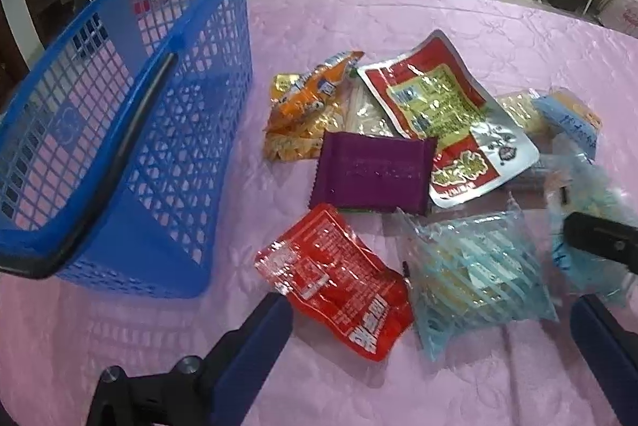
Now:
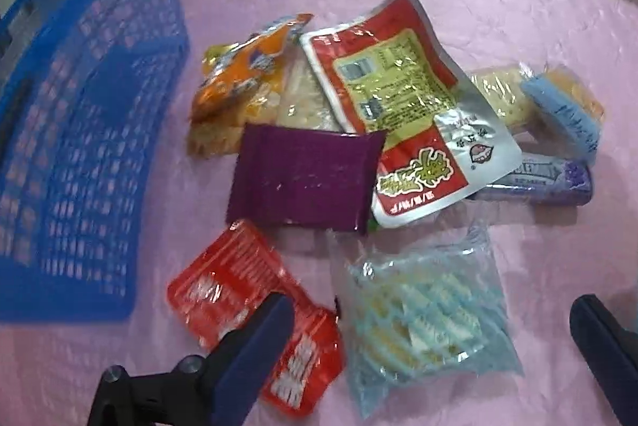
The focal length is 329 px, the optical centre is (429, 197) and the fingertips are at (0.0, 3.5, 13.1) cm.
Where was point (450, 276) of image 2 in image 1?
[497, 233]
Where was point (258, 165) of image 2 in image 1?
[335, 163]
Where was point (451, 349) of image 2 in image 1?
[502, 287]
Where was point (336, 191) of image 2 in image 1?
[401, 182]
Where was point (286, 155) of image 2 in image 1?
[358, 155]
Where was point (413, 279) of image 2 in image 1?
[471, 236]
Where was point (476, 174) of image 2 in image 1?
[505, 168]
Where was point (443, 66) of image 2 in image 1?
[474, 91]
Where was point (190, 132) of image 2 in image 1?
[265, 143]
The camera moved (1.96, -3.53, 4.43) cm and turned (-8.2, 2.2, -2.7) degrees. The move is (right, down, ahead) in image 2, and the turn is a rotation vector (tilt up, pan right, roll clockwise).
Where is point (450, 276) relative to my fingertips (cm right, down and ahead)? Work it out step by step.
Same point in image 1: (497, 233)
Lens distortion: small
Corrected for the turn = (497, 233) rotated by (8.2, -2.2, 2.7) degrees = (483, 189)
Disparity in y = 189 - 276 = -87 px
Pixels from centre = 189 - 197 = -8 px
Depth = (focal length × move down - pixels from centre × move ahead) / disparity = (329 × (-3.53) - (-8) × 4.43) / (-87) = (-1161.37 - (-35.44)) / (-87) = -1125.93 / (-87) = 12.9 cm
Right of the camera = (x - centre x) × depth / focal length = (450 - 429) × 12.9 / 329 = 0.8 cm
Down from the camera = (y - centre y) × depth / focal length = (276 - 197) × 12.9 / 329 = 3.1 cm
Offset = (right, down, depth) - fingertips = (0.8, 3.1, 12.9) - (0.0, 3.5, 13.1) = (0.8, -0.4, -0.2) cm
Would closing now pinch that exact spot? yes
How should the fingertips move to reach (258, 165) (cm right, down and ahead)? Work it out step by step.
Same point in image 1: (335, 163)
Lens distortion: too large to triangulate
Estimated depth ≈ 13.4 cm
Right of the camera ≈ -7.8 cm
Down from the camera ≈ -1.5 cm
Offset = (right, down, depth) - fingertips = (-7.8, -1.5, 13.4) - (0.0, 3.5, 13.1) = (-7.8, -5.0, 0.3) cm
Would closing now pinch that exact spot? no
